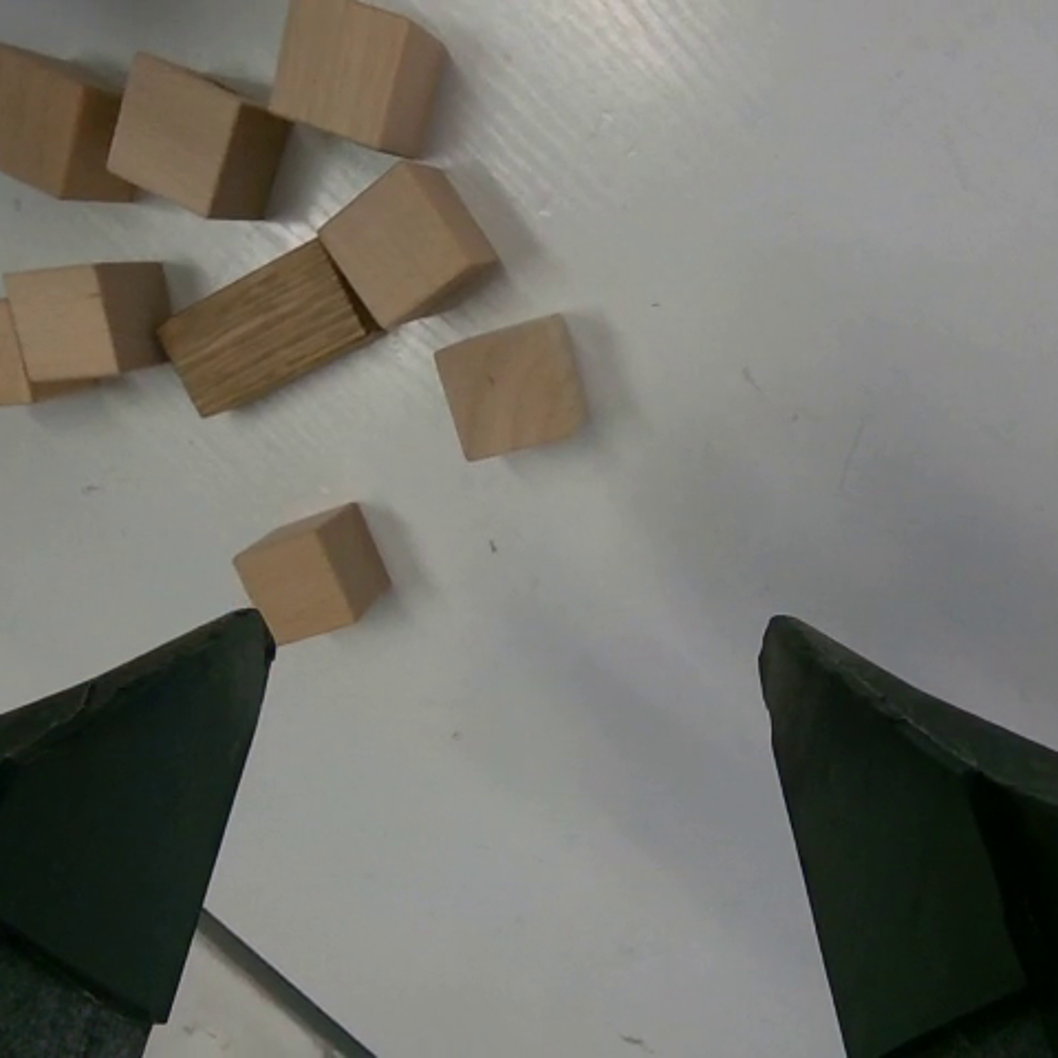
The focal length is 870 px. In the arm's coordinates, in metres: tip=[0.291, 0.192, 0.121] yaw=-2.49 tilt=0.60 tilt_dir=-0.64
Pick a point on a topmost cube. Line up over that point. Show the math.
Topmost cube: pixel (360, 67)
Where the gripper would land: (598, 477)
Error right in the image ~ -0.054 m
Error up in the image ~ 0.104 m
Image right, in the arm's axes = (cos(yaw), sin(yaw)) = (cos(-2.49), sin(-2.49)) = (-0.795, -0.606)
Image up, in the arm's axes = (-sin(yaw), cos(yaw)) = (0.606, -0.795)
Move = error right * image right + error up * image up = -0.054 * (-0.795, -0.606) + 0.104 * (0.606, -0.795) = (0.106, -0.050) m
New position = tip + move = (0.291, 0.192) + (0.106, -0.050) = (0.397, 0.142) m
Distance to move = sqrt(0.106**2 + (-0.050)**2) = 0.117 m
Lined up before moving (within 0.02 m)? 0.117 >= 0.02, so no
